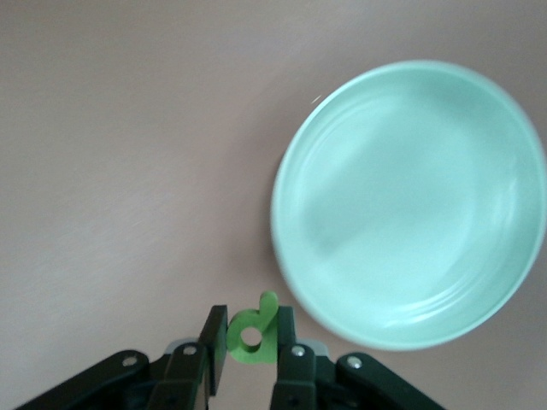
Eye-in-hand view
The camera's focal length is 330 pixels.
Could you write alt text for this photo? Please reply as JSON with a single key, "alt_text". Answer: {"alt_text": "A black gripper holds a small green ring-shaped piece next to a mint-colored dish on a plain pale surface."}
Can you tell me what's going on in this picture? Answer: A black robotic gripper at the bottom of the view is holding a small green piece with a round hole in it. Beside it, a round mint-colored plate or shallow dish rests on a plain, pale surface.
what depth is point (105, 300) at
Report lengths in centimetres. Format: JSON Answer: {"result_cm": 23.8}
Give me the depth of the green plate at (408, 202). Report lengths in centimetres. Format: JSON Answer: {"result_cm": 24.7}
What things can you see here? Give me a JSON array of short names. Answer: ["mint-colored dish", "green piece with a round hole", "black gripper", "pale surface"]
